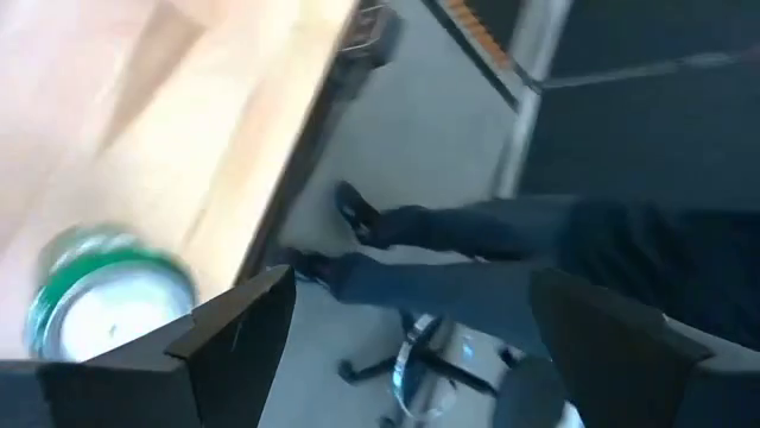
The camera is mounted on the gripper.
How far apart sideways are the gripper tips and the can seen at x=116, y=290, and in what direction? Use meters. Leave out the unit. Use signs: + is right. -0.122
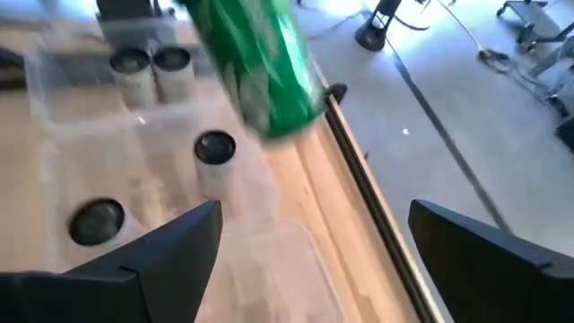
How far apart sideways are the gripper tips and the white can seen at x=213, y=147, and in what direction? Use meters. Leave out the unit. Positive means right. -0.113
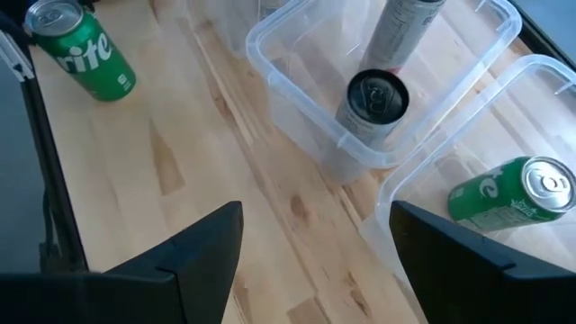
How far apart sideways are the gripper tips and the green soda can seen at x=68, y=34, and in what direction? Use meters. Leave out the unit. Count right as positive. -0.245
